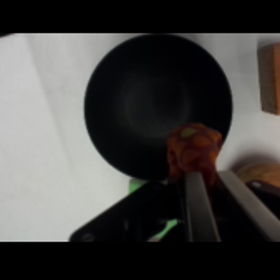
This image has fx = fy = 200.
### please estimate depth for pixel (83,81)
29.7 cm

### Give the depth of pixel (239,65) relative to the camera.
27.1 cm

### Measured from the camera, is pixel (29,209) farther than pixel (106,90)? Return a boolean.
true

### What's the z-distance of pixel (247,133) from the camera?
29.0 cm

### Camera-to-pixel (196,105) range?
28.1 cm

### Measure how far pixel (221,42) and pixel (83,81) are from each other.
20.1 cm

